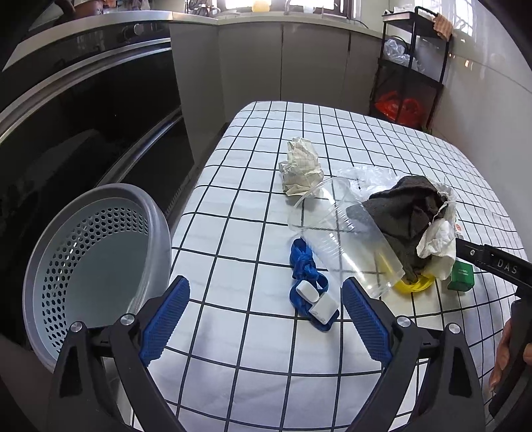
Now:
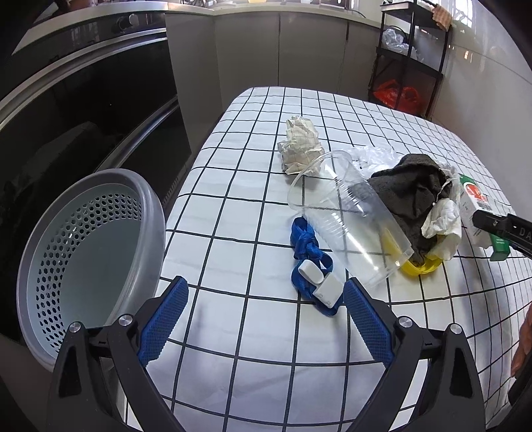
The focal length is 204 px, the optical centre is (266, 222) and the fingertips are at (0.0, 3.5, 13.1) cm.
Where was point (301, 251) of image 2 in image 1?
[299, 272]
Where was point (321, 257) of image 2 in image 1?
[317, 278]
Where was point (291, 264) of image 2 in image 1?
[289, 283]
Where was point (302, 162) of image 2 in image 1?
[302, 184]
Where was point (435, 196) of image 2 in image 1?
[430, 217]
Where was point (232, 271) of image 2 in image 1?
[234, 288]
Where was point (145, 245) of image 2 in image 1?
[153, 262]
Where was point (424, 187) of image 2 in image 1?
[419, 209]
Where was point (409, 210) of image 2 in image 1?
[404, 231]
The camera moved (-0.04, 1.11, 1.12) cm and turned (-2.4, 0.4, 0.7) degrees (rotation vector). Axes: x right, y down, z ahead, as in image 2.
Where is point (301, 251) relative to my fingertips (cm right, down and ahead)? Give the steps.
In image 1: (299, 272)
Lens distortion: small
With the camera's turn undone = (299, 272) rotated by (2.4, -0.4, -0.7) degrees = (298, 263)
Parallax in y = 263 − 251 = 12 px
Pixels from centre = 263 − 222 = 41 px
Depth = (focal length × move down − pixels from centre × move ahead) ÷ parallax = (204 × 1.11 − 41 × 1.12) ÷ 12 = (226.44 − 45.92) ÷ 12 = 180.52 ÷ 12 = 15.0 cm
Right of the camera = (x − centre x) × depth ÷ focal length = (301 − 266) × 15.0 ÷ 204 = 2.6 cm
Down from the camera = (y − centre y) × depth ÷ focal length = (251 − 222) × 15.0 ÷ 204 = 2.1 cm
From the fingertips = (right, down, depth) − fingertips = (2.6, 2.1, 15.0) − (0.0, 3.5, 13.1) = (2.6, -1.4, 1.9) cm
Between the fingers? no
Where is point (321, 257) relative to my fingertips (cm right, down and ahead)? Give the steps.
In image 1: (317, 278)
Lens distortion: too large to triangulate
Estimated depth ≈ 13.9 cm
Right of the camera ≈ 3.9 cm
Down from the camera ≈ 2.5 cm
From the fingertips = (right, down, depth) − fingertips = (3.9, 2.5, 13.9) − (0.0, 3.5, 13.1) = (3.9, -1.0, 0.8) cm
Between the fingers? maybe
